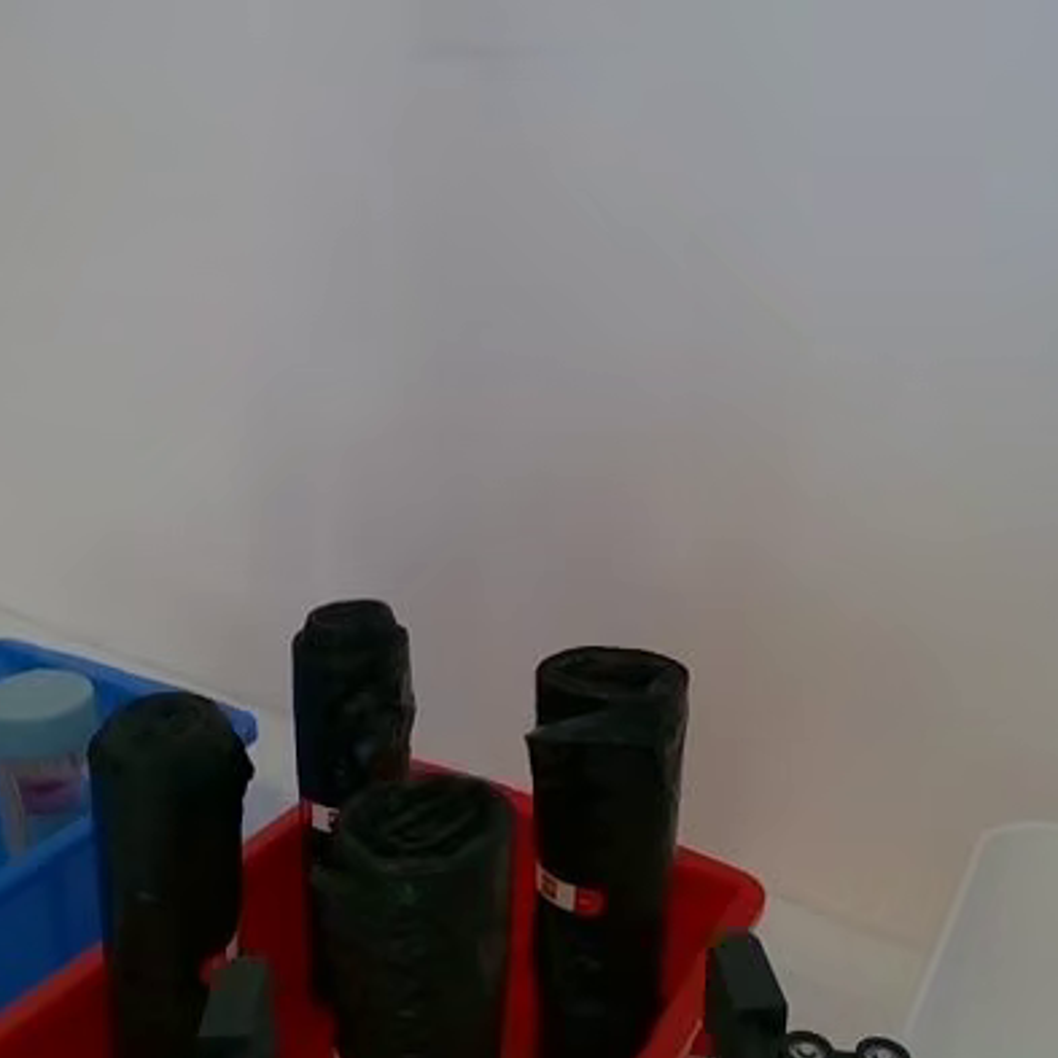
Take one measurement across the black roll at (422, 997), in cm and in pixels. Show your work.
Real span ≈ 4.1 cm
Edge pixels: (337, 997), (504, 997)
Apparent span = 504 - 337 = 167 px
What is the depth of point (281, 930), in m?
0.400
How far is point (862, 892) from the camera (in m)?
0.469
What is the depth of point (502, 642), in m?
0.523
